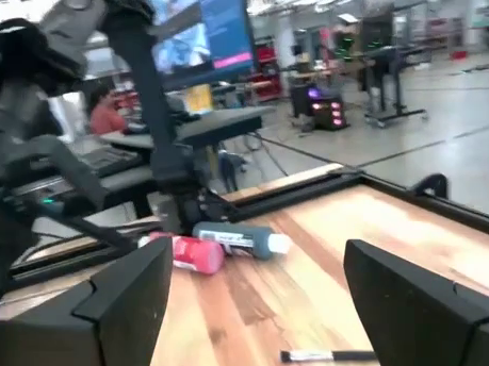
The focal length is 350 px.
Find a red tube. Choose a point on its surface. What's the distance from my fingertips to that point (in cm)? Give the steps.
Where the fingertips would meet: at (260, 251), depth ≈ 10.9 cm
Red tube: at (195, 253), depth ≈ 51.8 cm
Ahead = object depth - fingertip depth = 51.8 - 10.9 = 40.9 cm
Right of the fingertips ≈ -5.8 cm
Down from the fingertips ≈ 7.2 cm
Total distance = sqrt(ahead^2 + right^2 + down^2) = sqrt(40.9^2 + (-5.8)^2 + 7.2^2) = 41.9 cm
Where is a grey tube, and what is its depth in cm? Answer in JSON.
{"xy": [243, 239], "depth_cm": 53.1}
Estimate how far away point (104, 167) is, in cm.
103.2
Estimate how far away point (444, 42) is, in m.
5.760
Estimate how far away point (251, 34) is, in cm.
87.1
